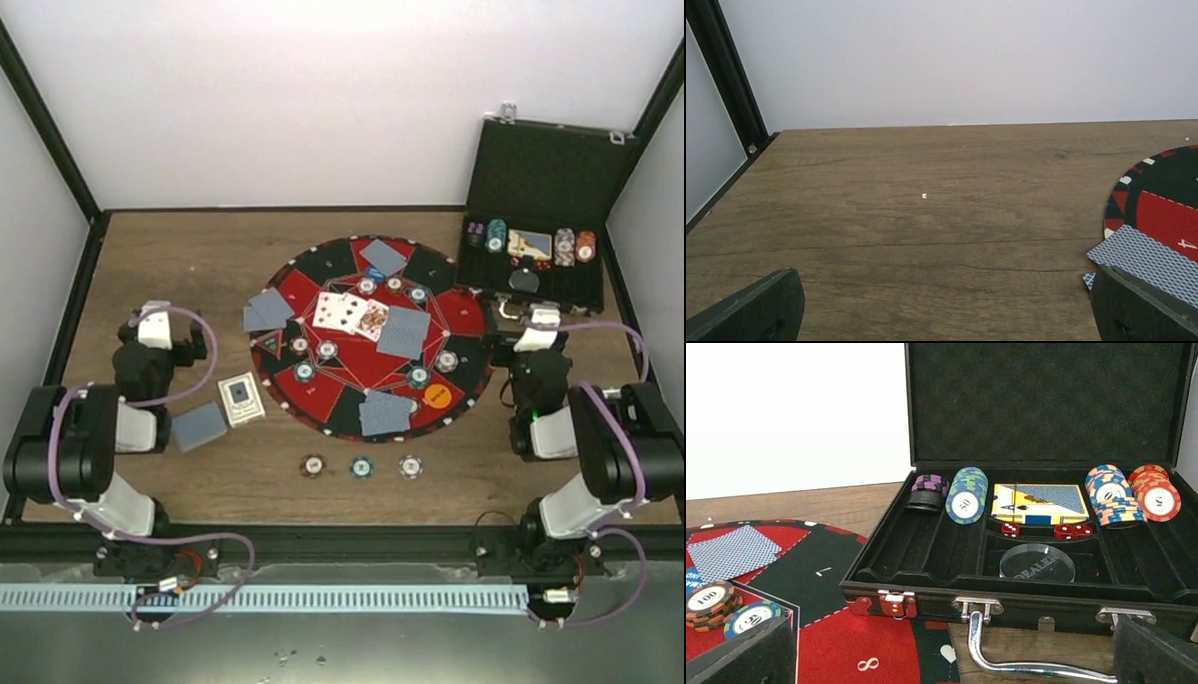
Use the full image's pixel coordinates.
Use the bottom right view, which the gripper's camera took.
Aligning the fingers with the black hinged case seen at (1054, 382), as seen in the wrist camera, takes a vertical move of 4.4 cm up.
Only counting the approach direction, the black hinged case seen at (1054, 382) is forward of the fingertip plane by 32.4 cm.
